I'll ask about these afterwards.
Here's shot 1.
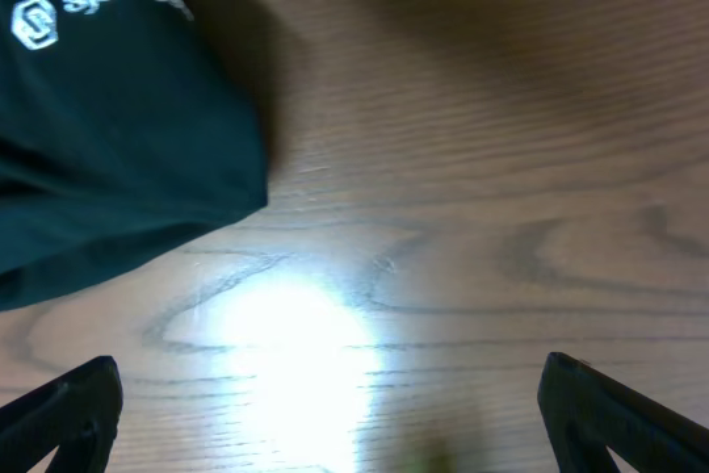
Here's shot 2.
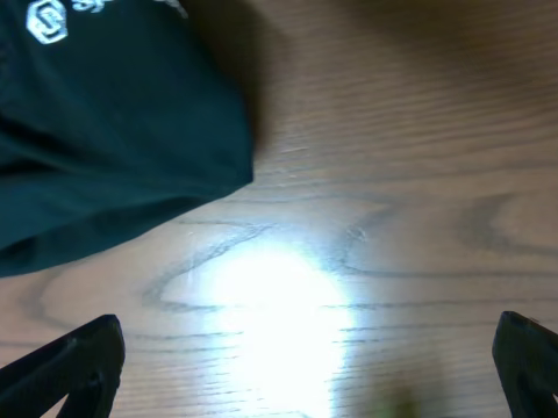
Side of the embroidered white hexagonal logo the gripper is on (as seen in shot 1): right
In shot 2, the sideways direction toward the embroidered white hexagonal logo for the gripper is left.
